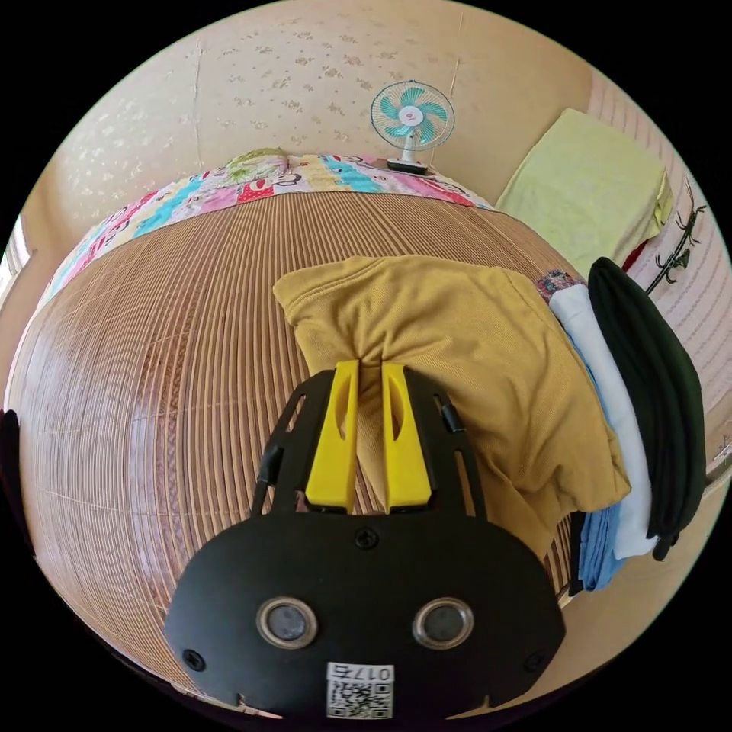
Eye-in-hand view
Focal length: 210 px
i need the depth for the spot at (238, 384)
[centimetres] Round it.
Its depth is about 20 centimetres.
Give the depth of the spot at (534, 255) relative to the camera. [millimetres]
Looks like 496 millimetres.
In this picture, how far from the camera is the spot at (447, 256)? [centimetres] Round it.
I'd say 38 centimetres.
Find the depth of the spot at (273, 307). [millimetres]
Roughly 254 millimetres from the viewpoint.
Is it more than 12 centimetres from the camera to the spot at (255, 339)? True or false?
True.
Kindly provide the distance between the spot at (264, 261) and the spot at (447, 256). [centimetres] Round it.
Just about 35 centimetres.
